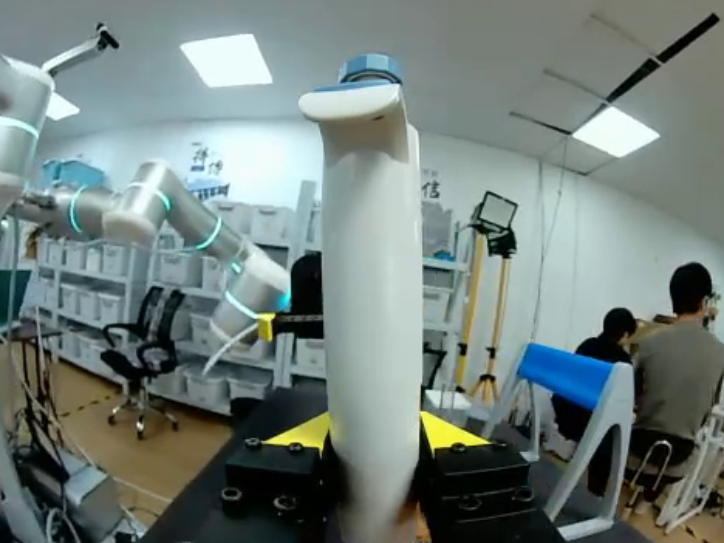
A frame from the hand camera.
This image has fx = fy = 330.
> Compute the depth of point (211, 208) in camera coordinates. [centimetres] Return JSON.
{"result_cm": 219.0}
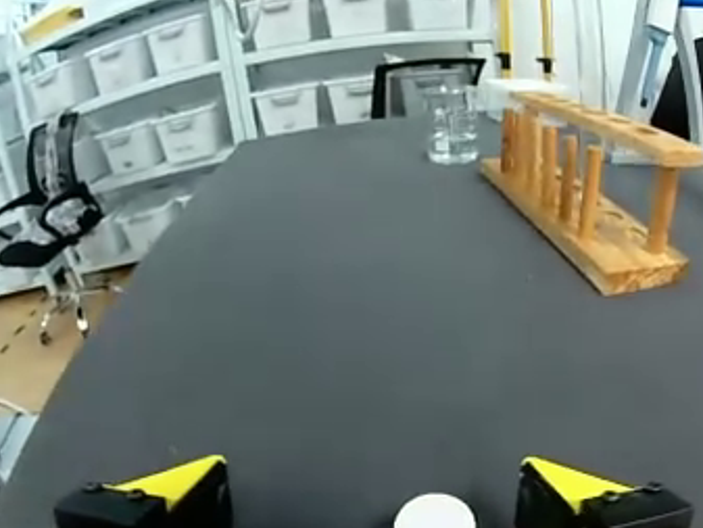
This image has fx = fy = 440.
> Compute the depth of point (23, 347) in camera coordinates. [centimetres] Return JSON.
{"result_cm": 173.3}
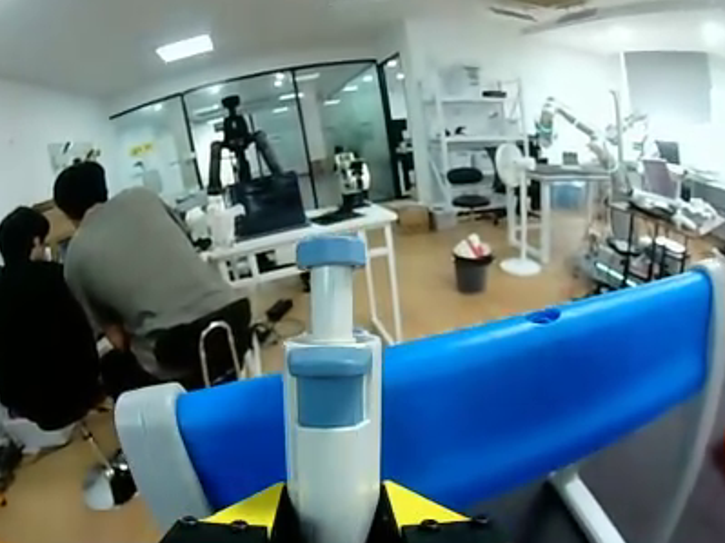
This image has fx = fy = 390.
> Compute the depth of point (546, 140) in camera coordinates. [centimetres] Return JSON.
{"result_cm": 257.2}
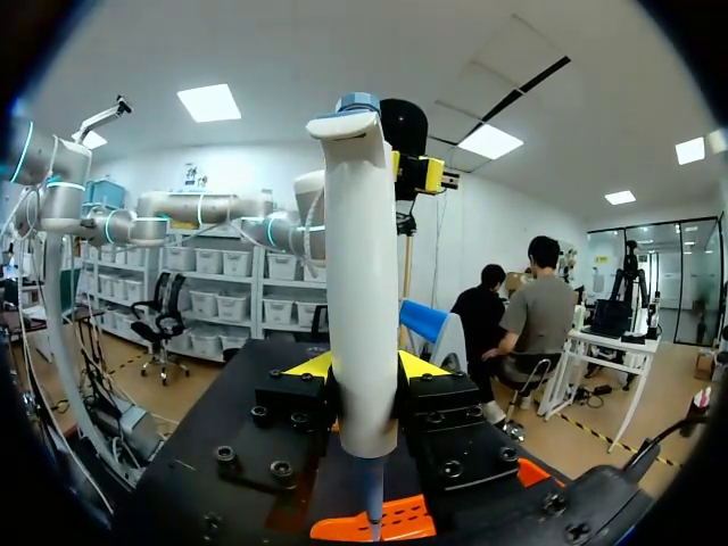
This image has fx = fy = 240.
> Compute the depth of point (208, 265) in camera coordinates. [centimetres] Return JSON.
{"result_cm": 195.7}
